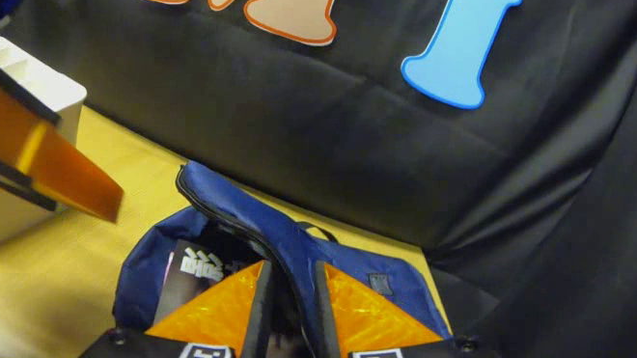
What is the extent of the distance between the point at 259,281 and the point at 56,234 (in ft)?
1.231

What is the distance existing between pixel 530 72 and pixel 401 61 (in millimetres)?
255

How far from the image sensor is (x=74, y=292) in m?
0.256

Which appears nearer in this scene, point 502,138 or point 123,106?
point 502,138

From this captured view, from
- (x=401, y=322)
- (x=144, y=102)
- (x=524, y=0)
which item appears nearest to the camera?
(x=401, y=322)

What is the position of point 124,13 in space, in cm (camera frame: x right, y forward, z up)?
(-38.1, 42.5, 34.5)

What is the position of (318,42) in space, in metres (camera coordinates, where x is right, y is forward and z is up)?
(0.002, 0.432, 0.237)

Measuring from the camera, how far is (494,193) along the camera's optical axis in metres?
0.541

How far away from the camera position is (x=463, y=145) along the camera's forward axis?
1.636ft

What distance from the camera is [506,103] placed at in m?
0.457

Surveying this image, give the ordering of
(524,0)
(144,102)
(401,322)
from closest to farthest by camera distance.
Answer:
(401,322) < (524,0) < (144,102)

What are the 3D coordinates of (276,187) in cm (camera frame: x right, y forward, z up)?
(-8.1, 59.7, -2.0)

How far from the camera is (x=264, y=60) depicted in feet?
1.495

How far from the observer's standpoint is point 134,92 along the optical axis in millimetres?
529

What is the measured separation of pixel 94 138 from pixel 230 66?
1.097 feet

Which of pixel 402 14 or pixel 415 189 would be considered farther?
pixel 415 189

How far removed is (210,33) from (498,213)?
0.670m

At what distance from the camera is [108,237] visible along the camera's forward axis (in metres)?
0.355

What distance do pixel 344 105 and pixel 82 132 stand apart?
1.745ft

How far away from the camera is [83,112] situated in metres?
0.554

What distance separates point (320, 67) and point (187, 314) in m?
0.441

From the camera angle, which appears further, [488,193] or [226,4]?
[488,193]

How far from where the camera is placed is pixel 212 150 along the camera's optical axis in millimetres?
572
